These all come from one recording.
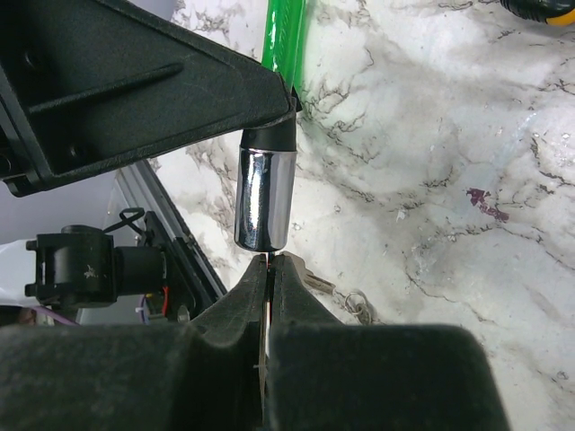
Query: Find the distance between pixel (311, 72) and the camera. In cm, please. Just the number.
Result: 28.9
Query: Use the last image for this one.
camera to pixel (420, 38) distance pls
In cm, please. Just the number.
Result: 21.8
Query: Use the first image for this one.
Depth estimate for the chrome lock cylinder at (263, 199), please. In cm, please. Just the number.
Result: 12.8
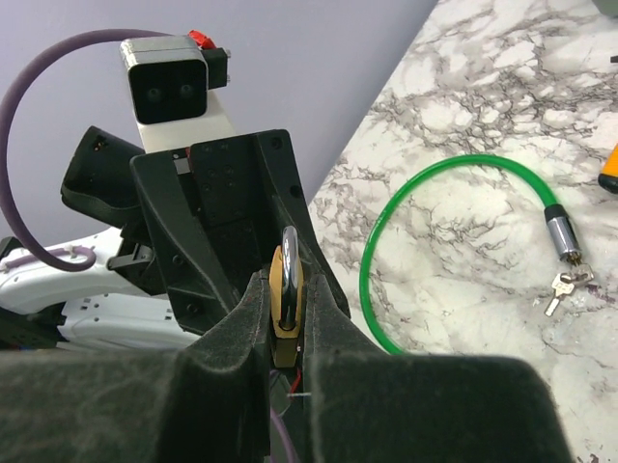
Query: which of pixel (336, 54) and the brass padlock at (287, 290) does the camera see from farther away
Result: pixel (336, 54)
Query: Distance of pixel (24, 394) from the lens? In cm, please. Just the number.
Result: 3.1
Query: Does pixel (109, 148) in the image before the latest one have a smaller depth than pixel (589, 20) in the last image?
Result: Yes.
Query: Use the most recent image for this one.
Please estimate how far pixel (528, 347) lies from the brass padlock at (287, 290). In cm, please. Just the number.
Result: 31.4
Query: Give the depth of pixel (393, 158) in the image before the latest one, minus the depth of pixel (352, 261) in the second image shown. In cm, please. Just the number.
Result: -36.0
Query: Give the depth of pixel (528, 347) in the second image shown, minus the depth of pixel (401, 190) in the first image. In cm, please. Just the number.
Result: 12.0
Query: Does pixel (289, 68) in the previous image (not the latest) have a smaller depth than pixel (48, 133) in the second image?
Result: Yes.
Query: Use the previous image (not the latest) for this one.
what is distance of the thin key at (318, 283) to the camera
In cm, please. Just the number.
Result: 27.2
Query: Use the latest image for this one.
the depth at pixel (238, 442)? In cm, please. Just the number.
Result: 6.1
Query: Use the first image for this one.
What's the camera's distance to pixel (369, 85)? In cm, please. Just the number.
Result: 24.5
